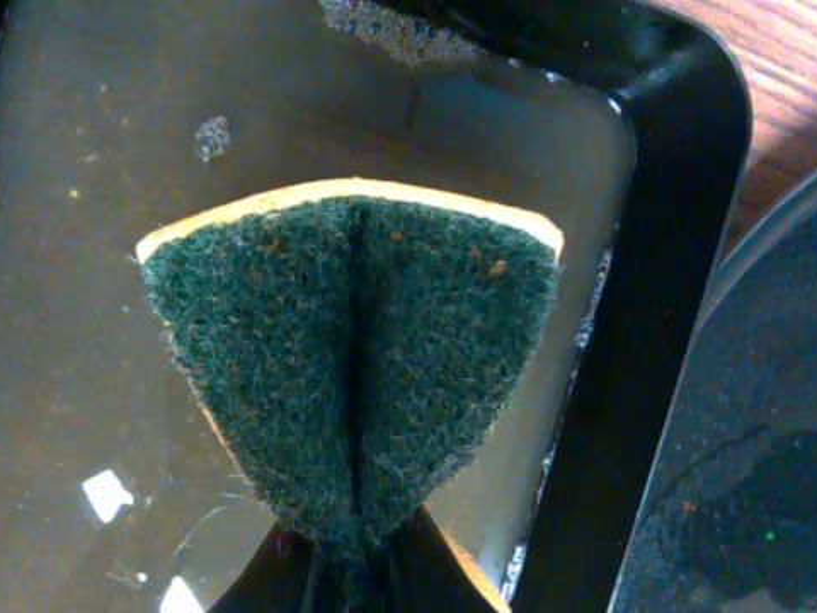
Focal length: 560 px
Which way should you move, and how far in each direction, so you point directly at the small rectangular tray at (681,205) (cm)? right 8.7 cm, up 3.3 cm
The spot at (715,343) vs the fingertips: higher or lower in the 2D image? higher
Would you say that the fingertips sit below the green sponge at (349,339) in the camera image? yes
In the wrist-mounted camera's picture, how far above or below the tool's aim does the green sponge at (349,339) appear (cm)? up 3.6 cm
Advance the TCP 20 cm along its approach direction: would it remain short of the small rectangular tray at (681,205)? no
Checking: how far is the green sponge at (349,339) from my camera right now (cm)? 7.4 cm
